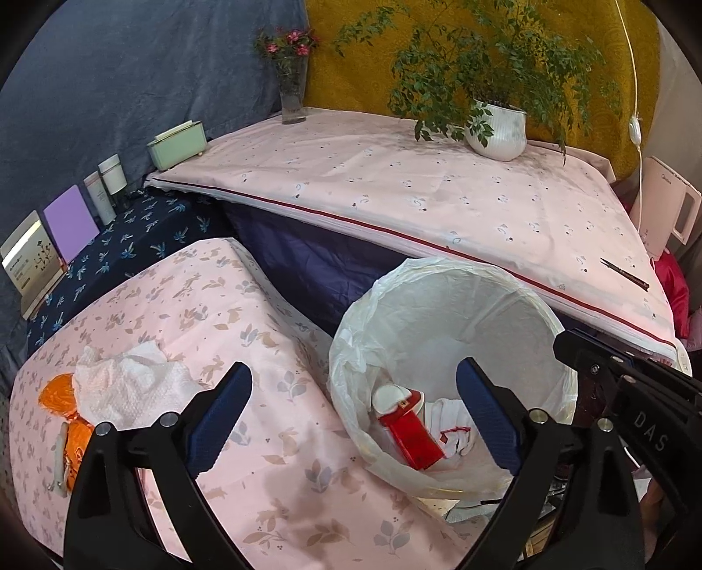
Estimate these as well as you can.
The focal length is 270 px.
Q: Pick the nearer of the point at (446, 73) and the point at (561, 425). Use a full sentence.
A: Out of the point at (446, 73) and the point at (561, 425), closest to the camera is the point at (561, 425).
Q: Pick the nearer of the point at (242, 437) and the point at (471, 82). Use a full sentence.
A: Out of the point at (242, 437) and the point at (471, 82), closest to the camera is the point at (242, 437).
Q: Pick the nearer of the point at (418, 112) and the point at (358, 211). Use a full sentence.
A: Out of the point at (418, 112) and the point at (358, 211), closest to the camera is the point at (358, 211).
